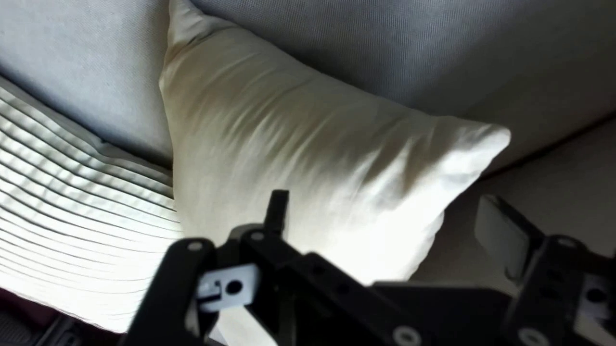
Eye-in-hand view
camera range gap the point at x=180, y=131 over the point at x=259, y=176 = 40 millimeters.
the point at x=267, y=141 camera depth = 221 millimeters.
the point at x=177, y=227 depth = 435 millimeters.
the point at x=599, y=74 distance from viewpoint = 265 millimeters.
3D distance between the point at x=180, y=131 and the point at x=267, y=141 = 84 millimeters.
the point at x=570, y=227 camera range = 251 millimeters.
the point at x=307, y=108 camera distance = 219 millimeters.
